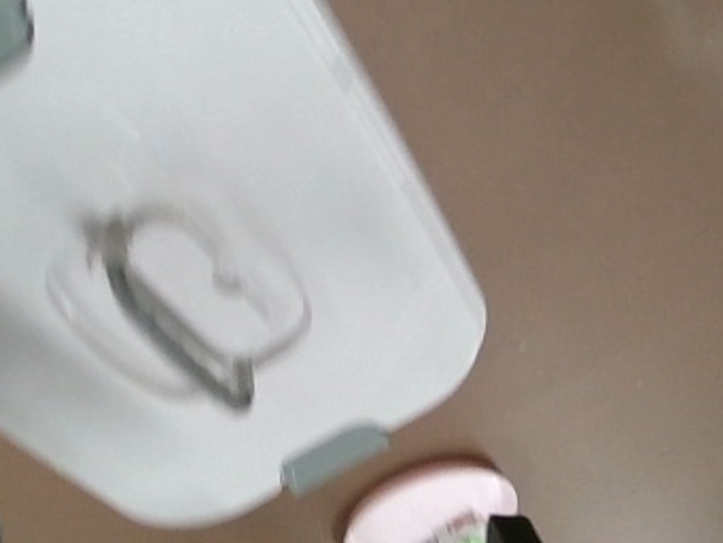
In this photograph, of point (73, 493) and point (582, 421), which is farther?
point (582, 421)

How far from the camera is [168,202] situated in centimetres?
33.8

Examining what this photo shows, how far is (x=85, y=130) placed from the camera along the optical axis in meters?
0.303

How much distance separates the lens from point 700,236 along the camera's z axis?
2.294 feet

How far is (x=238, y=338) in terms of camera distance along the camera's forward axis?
1.310ft

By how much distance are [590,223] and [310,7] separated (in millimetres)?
399

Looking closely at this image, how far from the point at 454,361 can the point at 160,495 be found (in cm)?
18.1

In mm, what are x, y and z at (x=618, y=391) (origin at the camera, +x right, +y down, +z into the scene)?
(244, 114, 812)

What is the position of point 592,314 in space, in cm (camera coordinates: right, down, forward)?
(19.6, 3.7, 72.2)

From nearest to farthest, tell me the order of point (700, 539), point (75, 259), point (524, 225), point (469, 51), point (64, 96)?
point (64, 96), point (75, 259), point (469, 51), point (524, 225), point (700, 539)

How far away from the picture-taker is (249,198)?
349 millimetres

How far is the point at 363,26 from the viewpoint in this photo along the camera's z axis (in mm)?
482

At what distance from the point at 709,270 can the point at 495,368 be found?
202 millimetres

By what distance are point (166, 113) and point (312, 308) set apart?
0.429 ft

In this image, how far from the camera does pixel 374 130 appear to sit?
1.143ft

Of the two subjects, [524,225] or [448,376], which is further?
[524,225]

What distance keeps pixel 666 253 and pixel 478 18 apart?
0.987 ft

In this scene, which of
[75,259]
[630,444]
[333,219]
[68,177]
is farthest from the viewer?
[630,444]

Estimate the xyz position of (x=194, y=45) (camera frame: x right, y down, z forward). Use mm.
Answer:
(-62, -83, 296)

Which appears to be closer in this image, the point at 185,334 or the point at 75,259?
the point at 75,259

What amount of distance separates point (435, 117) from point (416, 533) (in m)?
0.478

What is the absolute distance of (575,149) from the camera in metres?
0.596

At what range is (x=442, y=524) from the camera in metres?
0.853
